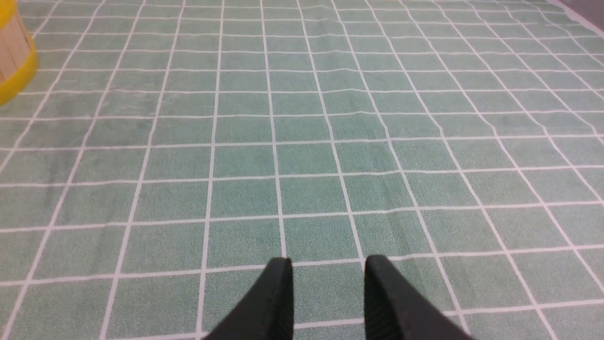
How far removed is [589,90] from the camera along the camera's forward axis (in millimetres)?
446

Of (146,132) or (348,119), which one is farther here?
(348,119)

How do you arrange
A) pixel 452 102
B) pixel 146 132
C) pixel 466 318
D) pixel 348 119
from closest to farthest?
pixel 466 318 < pixel 146 132 < pixel 348 119 < pixel 452 102

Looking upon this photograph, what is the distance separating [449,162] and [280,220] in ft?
0.488

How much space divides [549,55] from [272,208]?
401 millimetres

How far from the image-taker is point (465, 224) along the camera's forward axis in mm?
295

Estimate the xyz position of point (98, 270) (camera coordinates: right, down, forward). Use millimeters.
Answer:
(-123, 54, 250)

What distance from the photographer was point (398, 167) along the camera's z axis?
0.334m

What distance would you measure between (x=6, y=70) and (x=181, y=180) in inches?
7.60

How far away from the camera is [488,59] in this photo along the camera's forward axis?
481 mm

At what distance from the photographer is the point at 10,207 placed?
28.0cm

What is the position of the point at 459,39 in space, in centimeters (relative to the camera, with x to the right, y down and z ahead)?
(17.8, -16.6, 51.4)

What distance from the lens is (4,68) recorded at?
1.168 feet

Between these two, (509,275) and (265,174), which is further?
(265,174)

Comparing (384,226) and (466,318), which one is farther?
(384,226)

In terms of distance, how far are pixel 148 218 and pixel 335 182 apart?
0.131 m

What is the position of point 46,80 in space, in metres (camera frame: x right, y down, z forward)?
(-0.241, -0.089, 0.393)

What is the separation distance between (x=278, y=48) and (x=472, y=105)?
8.27 inches

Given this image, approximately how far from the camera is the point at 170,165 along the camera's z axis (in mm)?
319

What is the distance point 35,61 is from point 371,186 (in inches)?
13.27

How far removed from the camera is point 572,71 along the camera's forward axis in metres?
0.474

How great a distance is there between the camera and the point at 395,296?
0.091 meters

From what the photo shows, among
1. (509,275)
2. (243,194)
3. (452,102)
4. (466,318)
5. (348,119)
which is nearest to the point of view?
(466,318)
